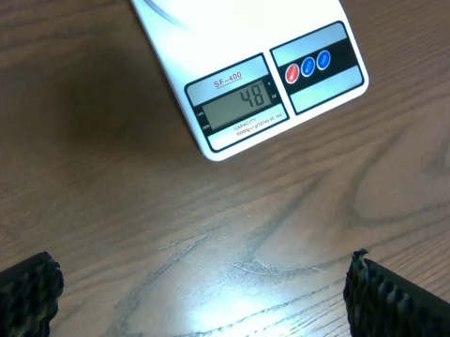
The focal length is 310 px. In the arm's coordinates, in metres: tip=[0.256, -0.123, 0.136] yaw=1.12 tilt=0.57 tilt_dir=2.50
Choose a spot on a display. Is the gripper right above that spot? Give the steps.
Display: at (247, 98)
Going straight down, the gripper lands at: (182, 230)
Error right in the image: about 0.047 m
Error up in the image: about 0.100 m
Image right, in the arm's axes = (cos(yaw), sin(yaw)) = (cos(1.12), sin(1.12)) = (0.436, 0.900)
Image up, in the arm's axes = (-sin(yaw), cos(yaw)) = (-0.900, 0.436)
Move = error right * image right + error up * image up = 0.047 * (0.436, 0.900) + 0.100 * (-0.900, 0.436) = (-0.070, 0.086) m
Target = tip + move = (0.256, -0.123) + (-0.070, 0.086) = (0.186, -0.037) m
Length of the move = sqrt((-0.070)^2 + 0.086^2) = 0.111 m
Lined up (within 0.02 m)? 0.111 >= 0.02, so no
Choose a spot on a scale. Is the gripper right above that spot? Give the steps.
Scale: at (261, 57)
Going straight down, the gripper lands at: (182, 230)
Error right in the image: about 0.056 m
Error up in the image: about 0.133 m
Image right, in the arm's axes = (cos(yaw), sin(yaw)) = (cos(1.12), sin(1.12)) = (0.436, 0.900)
Image up, in the arm's axes = (-sin(yaw), cos(yaw)) = (-0.900, 0.436)
Move = error right * image right + error up * image up = 0.056 * (0.436, 0.900) + 0.133 * (-0.900, 0.436) = (-0.095, 0.108) m
Target = tip + move = (0.256, -0.123) + (-0.095, 0.108) = (0.161, -0.015) m
Length of the move = sqrt((-0.095)^2 + 0.108^2) = 0.144 m
Lined up (within 0.02 m)? 0.144 >= 0.02, so no
